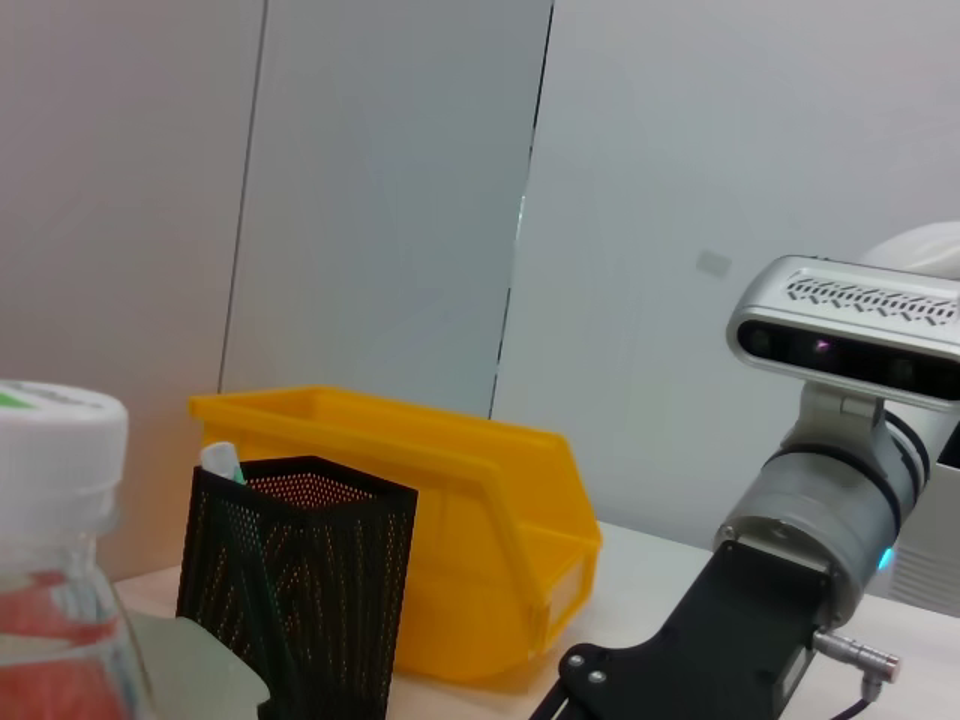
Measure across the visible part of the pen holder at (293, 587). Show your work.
Real size: about 9.6 cm
Edges: (181, 574), (400, 603)
Size in pixels = sqrt((400 - 181)^2 + (603 - 574)^2) = 221 px
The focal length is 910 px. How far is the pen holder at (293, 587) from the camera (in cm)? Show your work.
Distance = focal length * real size / size in pixels = 910 * 9.6 / 221 = 39.5 cm
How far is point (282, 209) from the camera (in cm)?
62.4
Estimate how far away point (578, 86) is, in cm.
92.8
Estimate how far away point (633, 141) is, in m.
0.911
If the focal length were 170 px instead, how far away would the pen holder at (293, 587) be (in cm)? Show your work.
Distance = focal length * real size / size in pixels = 170 * 9.6 / 221 = 7.4 cm
